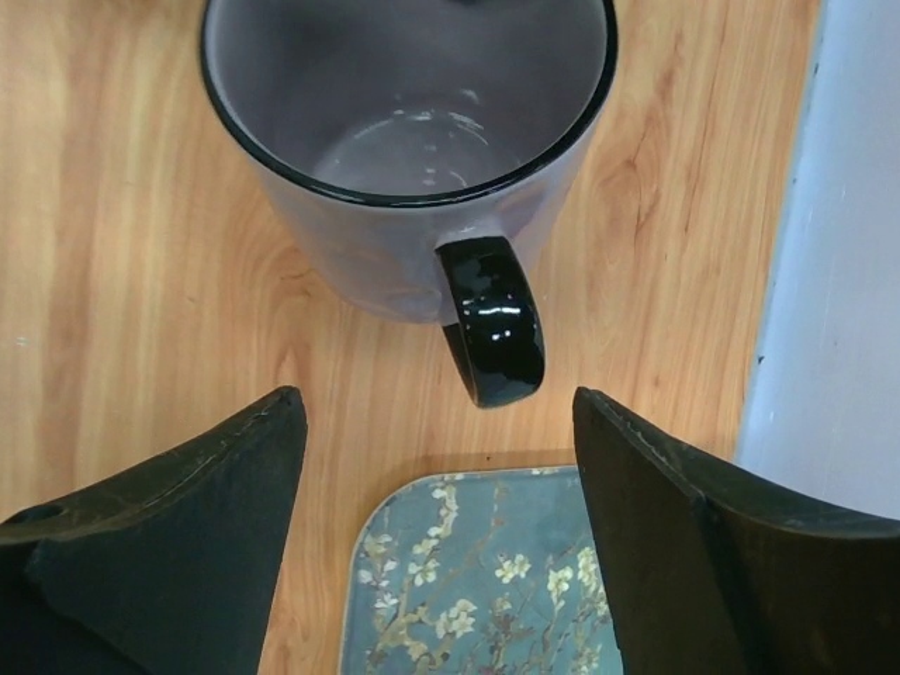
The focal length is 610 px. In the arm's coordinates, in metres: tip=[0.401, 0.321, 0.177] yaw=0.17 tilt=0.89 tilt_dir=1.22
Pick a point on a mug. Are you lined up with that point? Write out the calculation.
Mug: at (443, 111)
Going straight down, the gripper lands at: (261, 335)
Error right in the image ≈ 0.031 m
Error up in the image ≈ 0.080 m
Image right, in the arm's axes = (cos(yaw), sin(yaw)) = (cos(0.17), sin(0.17)) = (0.986, 0.169)
Image up, in the arm's axes = (-sin(yaw), cos(yaw)) = (-0.169, 0.986)
Move = error right · image right + error up · image up = 0.031 · (0.986, 0.169) + 0.080 · (-0.169, 0.986) = (0.017, 0.084) m
Goal = tip + move = (0.401, 0.321) + (0.017, 0.084) = (0.418, 0.405) m
Distance to move = √(0.017² + 0.084²) = 0.086 m
Lined up (within 0.02 m)? 0.086 ≥ 0.02, so no
